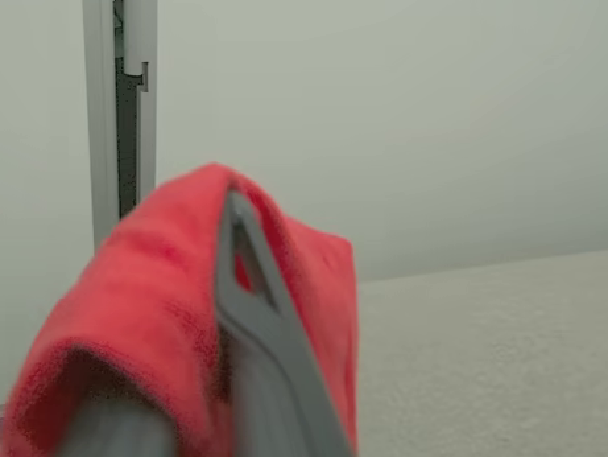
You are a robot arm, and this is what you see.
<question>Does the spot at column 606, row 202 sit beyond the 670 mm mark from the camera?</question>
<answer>yes</answer>
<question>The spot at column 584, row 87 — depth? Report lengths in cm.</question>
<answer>93.6 cm</answer>
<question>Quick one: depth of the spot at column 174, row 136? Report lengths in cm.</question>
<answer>71.0 cm</answer>
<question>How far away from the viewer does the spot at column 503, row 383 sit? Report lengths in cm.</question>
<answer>44.9 cm</answer>
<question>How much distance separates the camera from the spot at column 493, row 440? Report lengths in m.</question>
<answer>0.399 m</answer>
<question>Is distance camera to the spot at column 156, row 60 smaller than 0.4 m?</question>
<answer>no</answer>
